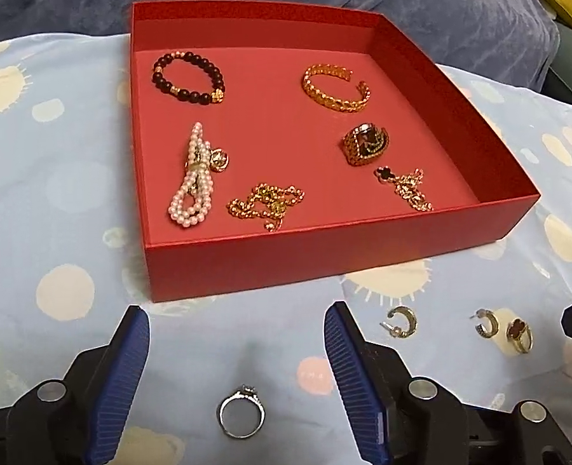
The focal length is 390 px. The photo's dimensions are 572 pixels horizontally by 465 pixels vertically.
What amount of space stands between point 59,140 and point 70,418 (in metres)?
0.21

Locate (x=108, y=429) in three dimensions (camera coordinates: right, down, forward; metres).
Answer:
(-0.037, 0.043, 0.071)

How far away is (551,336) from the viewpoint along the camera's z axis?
226mm

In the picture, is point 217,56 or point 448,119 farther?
point 217,56

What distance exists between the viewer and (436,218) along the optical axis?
193 mm

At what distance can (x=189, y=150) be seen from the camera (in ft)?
0.74

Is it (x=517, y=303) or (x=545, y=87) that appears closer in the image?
(x=517, y=303)

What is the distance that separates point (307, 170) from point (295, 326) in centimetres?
10.9

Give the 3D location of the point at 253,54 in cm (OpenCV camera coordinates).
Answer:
(-2.7, -15.9, 32.8)

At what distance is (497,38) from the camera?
0.86m

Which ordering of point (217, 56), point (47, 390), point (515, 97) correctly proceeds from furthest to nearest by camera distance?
point (515, 97), point (217, 56), point (47, 390)

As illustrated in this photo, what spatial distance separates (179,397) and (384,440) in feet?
0.37

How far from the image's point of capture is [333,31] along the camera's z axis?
0.34 m

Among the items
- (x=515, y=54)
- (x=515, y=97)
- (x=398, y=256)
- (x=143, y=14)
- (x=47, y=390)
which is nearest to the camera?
(x=47, y=390)

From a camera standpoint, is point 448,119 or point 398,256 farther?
point 448,119

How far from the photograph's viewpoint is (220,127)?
0.26 metres

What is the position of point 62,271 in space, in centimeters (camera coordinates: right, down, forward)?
(-11.0, 2.1, 17.3)

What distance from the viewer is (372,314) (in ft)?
0.67

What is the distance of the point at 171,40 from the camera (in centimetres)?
30.2

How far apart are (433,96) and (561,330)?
0.700ft

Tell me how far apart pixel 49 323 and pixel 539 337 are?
0.29 meters

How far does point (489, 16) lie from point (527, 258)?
885 mm

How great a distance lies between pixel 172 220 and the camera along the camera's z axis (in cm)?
20.3
